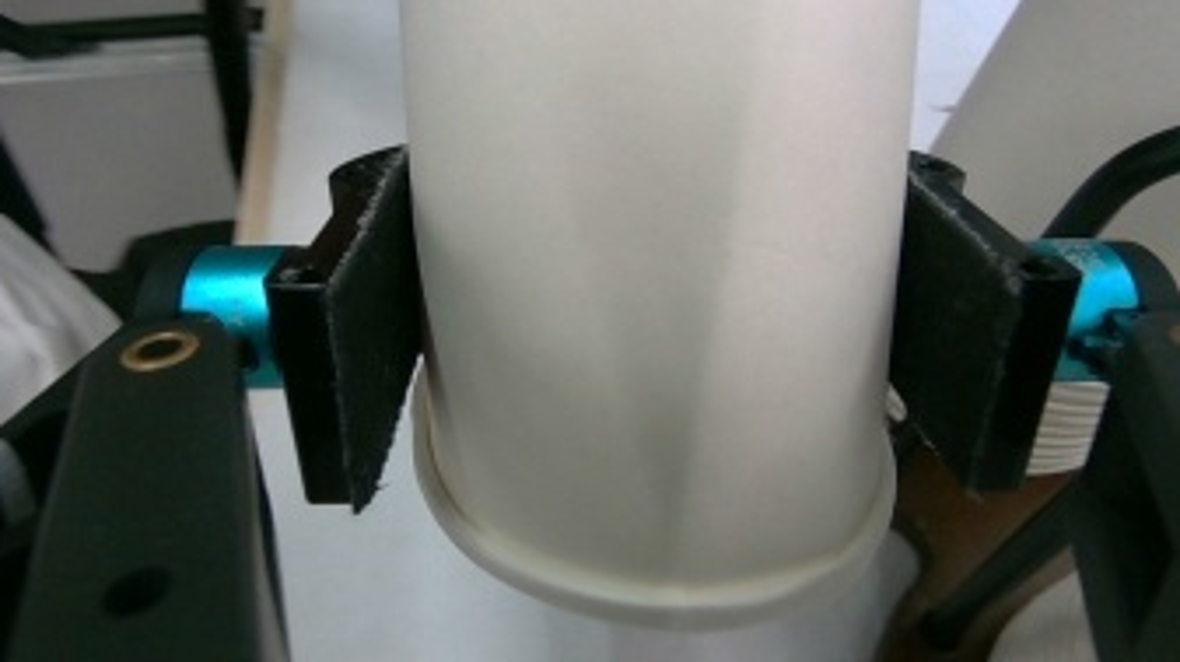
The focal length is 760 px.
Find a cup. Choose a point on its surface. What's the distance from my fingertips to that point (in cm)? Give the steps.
Where the fingertips would meet: pixel (637, 285), depth: about 11.2 cm
Cup: pixel (660, 138), depth: about 7.4 cm
Forward = object depth - fingertip depth = 7.4 - 11.2 = -3.8 cm
Right of the fingertips: about -0.1 cm
Down from the fingertips: about -1.6 cm
Distance = sqrt(forward^2 + right^2 + down^2) = sqrt((-3.8)^2 + (-0.1)^2 + (-1.6)^2) = 4.1 cm
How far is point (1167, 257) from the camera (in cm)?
13.3
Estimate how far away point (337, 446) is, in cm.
8.0
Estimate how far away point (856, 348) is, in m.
0.088
